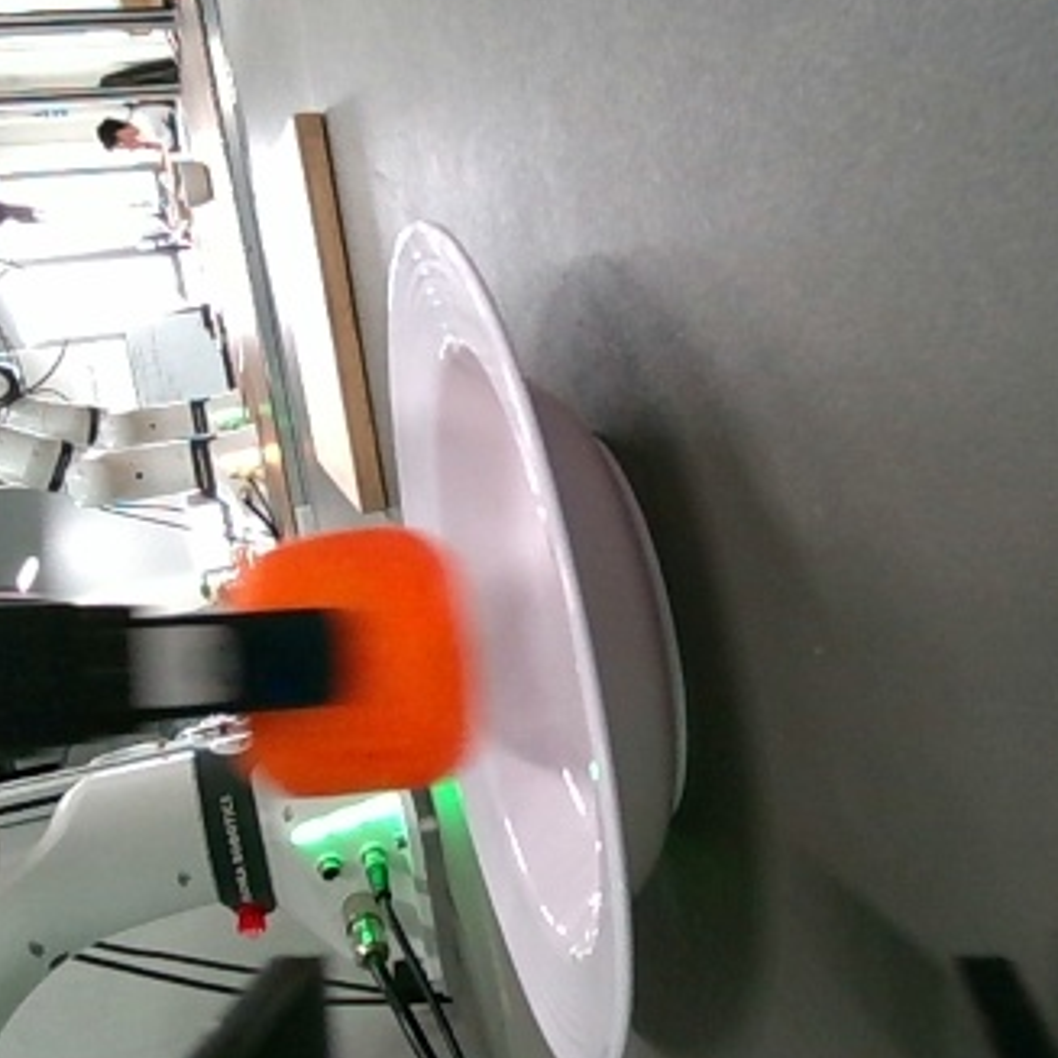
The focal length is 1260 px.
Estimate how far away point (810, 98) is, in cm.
18.8
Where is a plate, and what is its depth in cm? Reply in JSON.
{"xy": [545, 749], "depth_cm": 36.6}
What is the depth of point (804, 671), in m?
0.23
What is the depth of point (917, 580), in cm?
18.5
